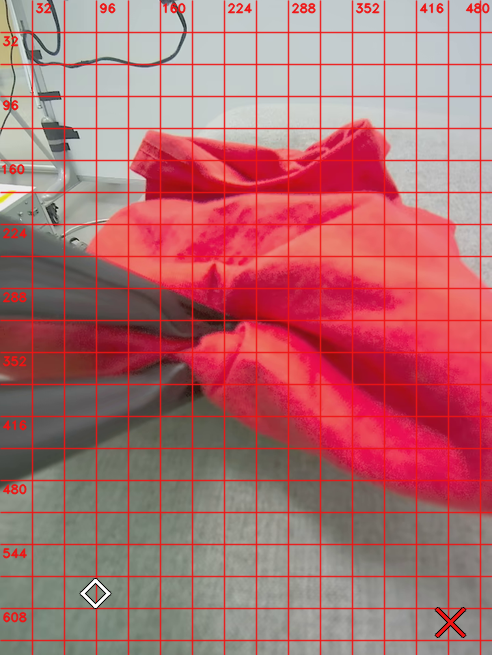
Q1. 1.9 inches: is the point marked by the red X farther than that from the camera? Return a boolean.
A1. true

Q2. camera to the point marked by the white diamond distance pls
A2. about 3.4 inches

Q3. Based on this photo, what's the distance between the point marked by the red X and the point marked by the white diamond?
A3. about 3.6 inches

